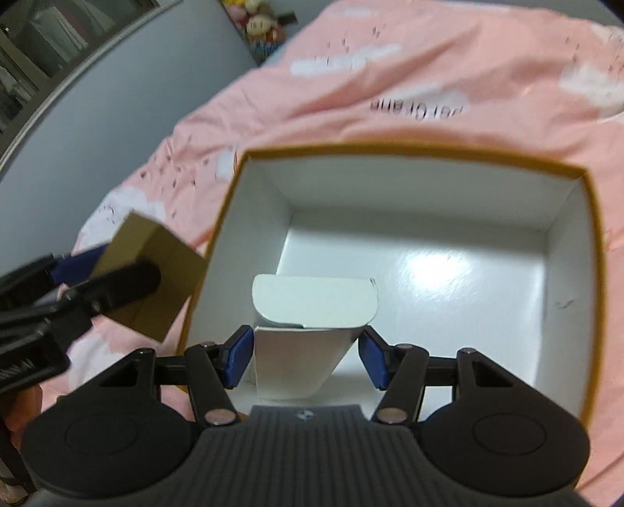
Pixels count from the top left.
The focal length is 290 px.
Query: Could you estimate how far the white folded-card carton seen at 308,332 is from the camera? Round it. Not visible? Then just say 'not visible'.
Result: 4 inches
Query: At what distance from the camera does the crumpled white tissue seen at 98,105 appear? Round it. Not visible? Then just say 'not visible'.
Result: not visible
